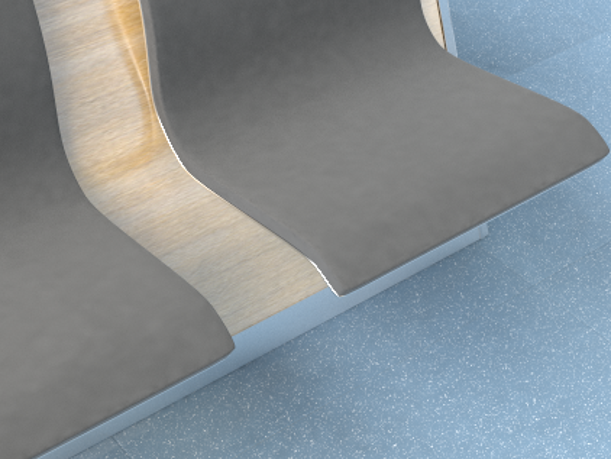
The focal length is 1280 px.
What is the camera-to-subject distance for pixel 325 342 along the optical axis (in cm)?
207

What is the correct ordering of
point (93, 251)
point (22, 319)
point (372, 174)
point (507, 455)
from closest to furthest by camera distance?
point (22, 319) → point (93, 251) → point (372, 174) → point (507, 455)

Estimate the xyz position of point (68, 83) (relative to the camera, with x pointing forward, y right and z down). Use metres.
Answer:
(1.75, -0.33, -0.20)

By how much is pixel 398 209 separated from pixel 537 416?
1.54 feet

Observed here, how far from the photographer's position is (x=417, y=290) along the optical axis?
7.13ft

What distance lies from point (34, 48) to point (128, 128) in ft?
0.75

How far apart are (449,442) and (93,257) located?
2.05 feet

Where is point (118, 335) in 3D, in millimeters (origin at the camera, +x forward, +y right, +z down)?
(1491, -217, 122)

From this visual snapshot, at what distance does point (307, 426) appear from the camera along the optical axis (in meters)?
1.94

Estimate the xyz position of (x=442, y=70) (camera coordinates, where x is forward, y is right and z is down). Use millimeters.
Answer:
(1993, 213, -248)

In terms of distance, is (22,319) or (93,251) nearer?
(22,319)

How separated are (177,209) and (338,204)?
315mm

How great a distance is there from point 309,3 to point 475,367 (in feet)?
2.05

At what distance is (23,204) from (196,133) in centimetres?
28

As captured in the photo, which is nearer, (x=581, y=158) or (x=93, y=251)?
(x=93, y=251)

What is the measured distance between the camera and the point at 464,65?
200 cm

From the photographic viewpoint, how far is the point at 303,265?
2063mm

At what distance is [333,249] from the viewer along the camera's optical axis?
162 centimetres

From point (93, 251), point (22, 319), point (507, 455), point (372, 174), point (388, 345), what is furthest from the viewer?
point (388, 345)

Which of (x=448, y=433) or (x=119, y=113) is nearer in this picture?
(x=119, y=113)

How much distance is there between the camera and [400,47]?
6.62 ft

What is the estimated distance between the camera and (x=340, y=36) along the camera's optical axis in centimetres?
196

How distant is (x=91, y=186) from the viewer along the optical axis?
1.81m
